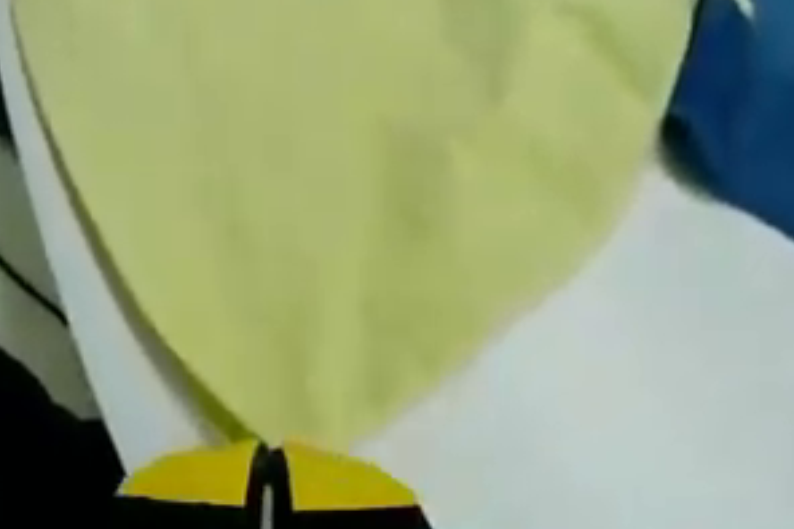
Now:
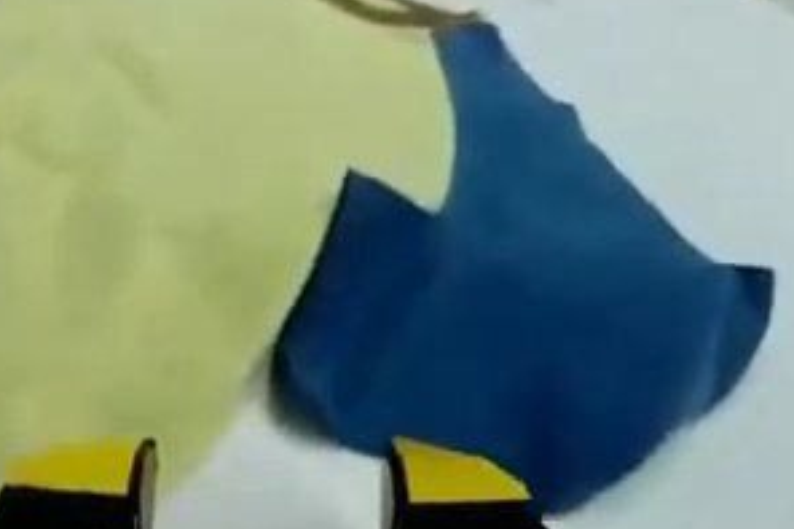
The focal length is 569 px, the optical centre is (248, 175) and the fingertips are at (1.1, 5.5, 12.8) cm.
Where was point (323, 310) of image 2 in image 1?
[699, 85]
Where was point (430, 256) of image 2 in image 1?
[750, 61]
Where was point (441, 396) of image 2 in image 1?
[780, 173]
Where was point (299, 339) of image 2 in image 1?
[685, 109]
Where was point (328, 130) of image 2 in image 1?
out of view
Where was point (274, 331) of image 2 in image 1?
[667, 99]
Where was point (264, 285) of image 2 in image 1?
[649, 61]
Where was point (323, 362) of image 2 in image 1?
[704, 129]
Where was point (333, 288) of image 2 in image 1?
[704, 68]
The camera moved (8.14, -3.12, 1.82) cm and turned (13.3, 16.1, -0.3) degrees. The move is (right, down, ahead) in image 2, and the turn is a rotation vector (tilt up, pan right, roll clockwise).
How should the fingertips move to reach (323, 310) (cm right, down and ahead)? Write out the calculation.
Match in image 1: (699, 85)
Lens distortion: too large to triangulate
Depth by eye ≈ 16.3 cm
Right of the camera = (x - centre x) * depth / focal length = (323 - 248) * 16.3 / 569 = 2.1 cm
Down from the camera = (y - centre y) * depth / focal length = (310 - 175) * 16.3 / 569 = 3.9 cm
From the fingertips = (right, down, depth) - fingertips = (2.1, 3.9, 16.3) - (1.1, 5.5, 12.8) = (1.0, -1.6, 3.5) cm
Would closing now pinch that exact spot? no
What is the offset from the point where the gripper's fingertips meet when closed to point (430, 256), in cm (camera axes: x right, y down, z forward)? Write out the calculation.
Match in image 1: (750, 61)
Lens distortion: too large to triangulate
Depth by eye ≈ 18.6 cm
Right of the camera ≈ 6.2 cm
Down from the camera ≈ 2.7 cm
From the fingertips = (right, down, depth) - fingertips = (6.2, 2.7, 18.6) - (1.1, 5.5, 12.8) = (5.1, -2.8, 5.8) cm
Would closing now pinch that exact spot? no
